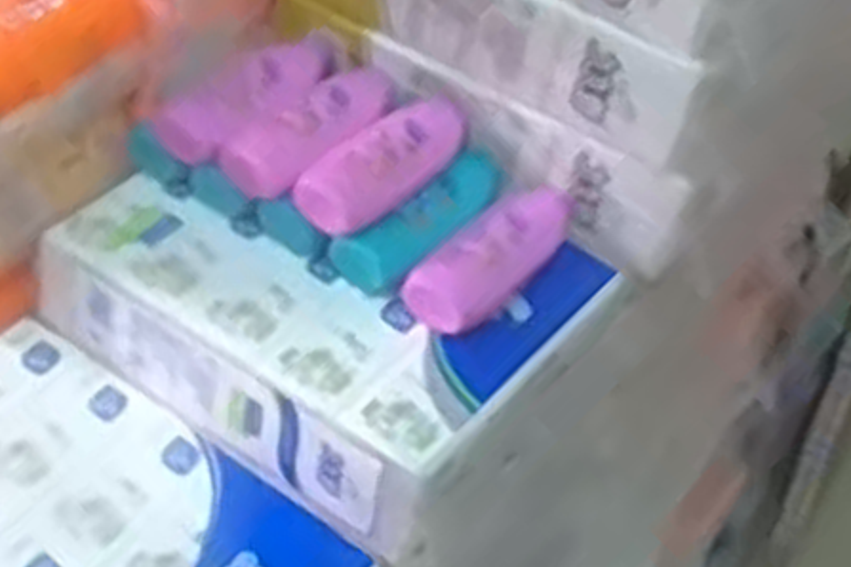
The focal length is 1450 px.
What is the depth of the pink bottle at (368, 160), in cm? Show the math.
Edge pixels: (302, 217), (461, 115)
Physical span ~ 13.4 cm
Apparent span = sqrt((461 - 302)**2 + (217 - 115)**2) = 189 px
Depth = focal length * physical span / apparent span = 1450 * 13.4 / 189 = 102.8 cm
